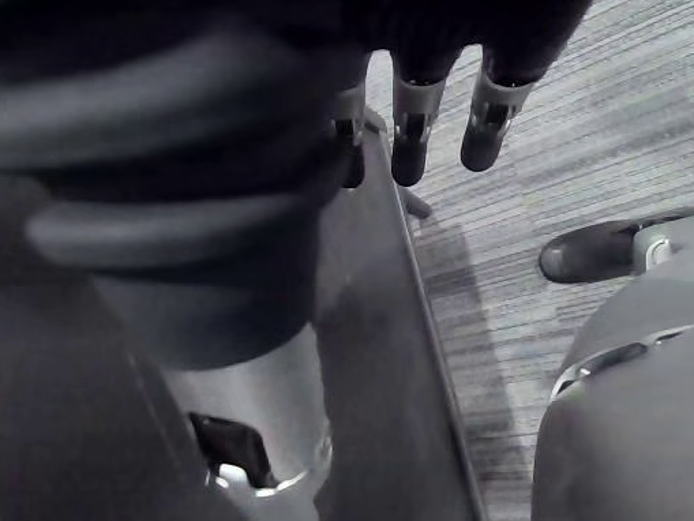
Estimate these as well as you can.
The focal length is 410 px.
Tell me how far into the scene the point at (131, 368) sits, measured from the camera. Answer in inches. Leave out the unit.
6.1
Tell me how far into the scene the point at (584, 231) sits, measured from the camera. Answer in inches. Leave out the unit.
22.0
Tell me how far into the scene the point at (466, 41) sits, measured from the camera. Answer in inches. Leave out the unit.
2.9
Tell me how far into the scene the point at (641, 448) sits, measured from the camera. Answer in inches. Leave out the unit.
4.0
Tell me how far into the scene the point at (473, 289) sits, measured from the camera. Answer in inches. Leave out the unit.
25.1
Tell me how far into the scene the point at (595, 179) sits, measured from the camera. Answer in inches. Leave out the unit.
22.6
